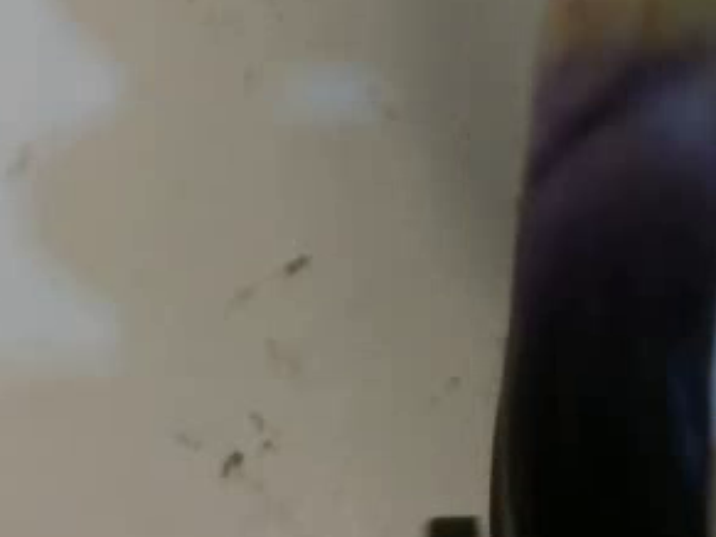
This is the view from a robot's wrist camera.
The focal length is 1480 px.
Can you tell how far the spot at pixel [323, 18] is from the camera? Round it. 0.25 m.
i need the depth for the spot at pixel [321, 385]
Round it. 0.26 m.
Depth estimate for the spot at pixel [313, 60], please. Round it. 0.25 m.
